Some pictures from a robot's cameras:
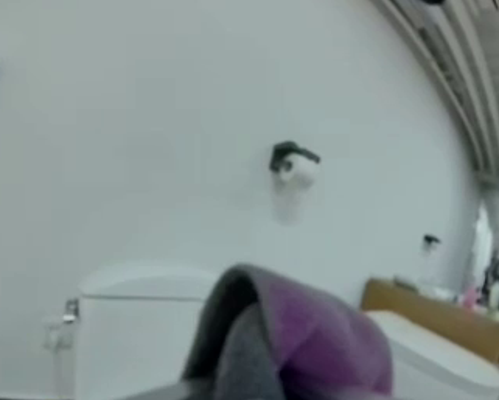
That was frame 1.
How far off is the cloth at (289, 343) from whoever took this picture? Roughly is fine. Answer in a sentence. The camera is separated from the cloth at (289, 343) by 85 millimeters.
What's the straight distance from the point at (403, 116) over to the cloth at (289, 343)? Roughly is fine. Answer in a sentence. The actual distance between the point at (403, 116) and the cloth at (289, 343) is close to 1871 millimeters.
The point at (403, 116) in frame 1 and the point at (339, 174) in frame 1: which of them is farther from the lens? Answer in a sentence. Of the point at (403, 116) in frame 1 and the point at (339, 174) in frame 1, the camera is farther from the point at (403, 116) in frame 1.
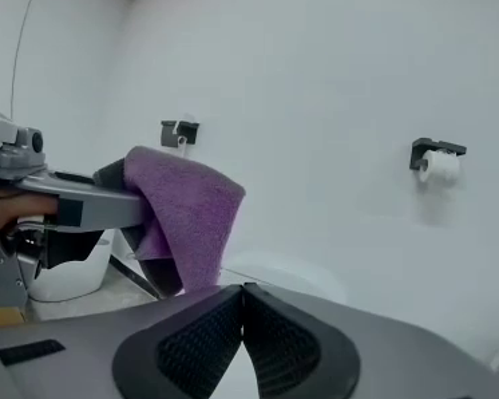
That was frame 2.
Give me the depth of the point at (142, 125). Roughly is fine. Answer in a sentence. Looking through the camera, the point at (142, 125) is about 1115 millimeters away.
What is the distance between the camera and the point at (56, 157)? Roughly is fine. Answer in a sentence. The point at (56, 157) is at a depth of 1165 millimeters.
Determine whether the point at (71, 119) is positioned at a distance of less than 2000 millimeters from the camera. yes
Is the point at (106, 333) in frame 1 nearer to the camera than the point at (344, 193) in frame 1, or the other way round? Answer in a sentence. The nearer to the camera, of the point at (344, 193) in frame 1 and the point at (106, 333) in frame 1, is the point at (106, 333) in frame 1.
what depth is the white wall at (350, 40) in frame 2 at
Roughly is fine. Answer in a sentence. The white wall at (350, 40) in frame 2 has a depth from the camera of 643 millimeters.
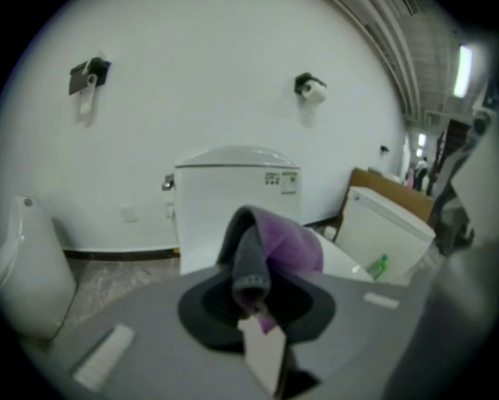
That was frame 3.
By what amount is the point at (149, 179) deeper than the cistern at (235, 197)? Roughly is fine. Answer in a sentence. The offset in depth of the point at (149, 179) relative to the cistern at (235, 197) is 142 millimeters.
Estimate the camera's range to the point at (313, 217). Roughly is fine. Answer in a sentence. The point at (313, 217) is at a depth of 1001 millimeters.
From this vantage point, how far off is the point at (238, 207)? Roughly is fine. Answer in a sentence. Relative to the camera, the point at (238, 207) sits at a depth of 322 millimeters.
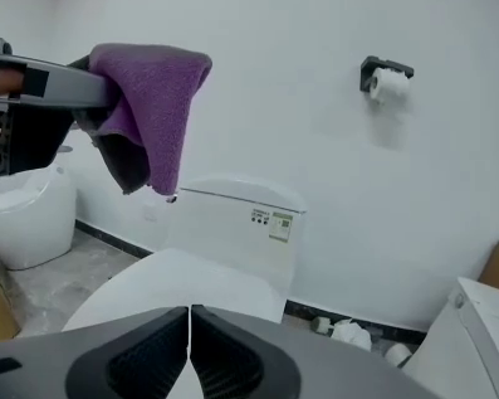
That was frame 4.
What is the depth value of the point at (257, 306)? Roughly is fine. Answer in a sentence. In camera coordinates, the point at (257, 306) has a depth of 353 millimeters.
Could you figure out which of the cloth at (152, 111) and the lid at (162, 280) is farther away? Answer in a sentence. In terms of distance to the camera, between the cloth at (152, 111) and the lid at (162, 280) the larger belongs to the lid.
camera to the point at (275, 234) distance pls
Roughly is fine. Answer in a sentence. Looking through the camera, the point at (275, 234) is about 500 millimeters away.
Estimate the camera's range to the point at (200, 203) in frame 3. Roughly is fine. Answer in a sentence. The camera sees the point at (200, 203) in frame 3 at a depth of 276 millimeters.
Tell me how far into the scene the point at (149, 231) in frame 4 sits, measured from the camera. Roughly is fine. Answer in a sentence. From the look of it, the point at (149, 231) in frame 4 is 969 millimeters from the camera.
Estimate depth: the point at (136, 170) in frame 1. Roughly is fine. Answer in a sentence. The point at (136, 170) in frame 1 lies at roughly 656 millimeters from the camera.
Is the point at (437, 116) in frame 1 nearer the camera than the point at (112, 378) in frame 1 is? no
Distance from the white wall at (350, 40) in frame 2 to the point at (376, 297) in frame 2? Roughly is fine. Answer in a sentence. In the real scene, the point at (376, 297) in frame 2 and the white wall at (350, 40) in frame 2 are separated by 1042 millimeters, point to point.
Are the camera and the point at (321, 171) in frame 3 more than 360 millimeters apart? yes
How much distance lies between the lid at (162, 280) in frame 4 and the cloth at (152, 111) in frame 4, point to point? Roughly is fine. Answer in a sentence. The lid at (162, 280) in frame 4 and the cloth at (152, 111) in frame 4 are 364 millimeters apart.
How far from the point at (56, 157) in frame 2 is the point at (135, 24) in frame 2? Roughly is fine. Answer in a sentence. From the point at (135, 24) in frame 2 to the point at (56, 157) in frame 2 it is 1224 millimeters.
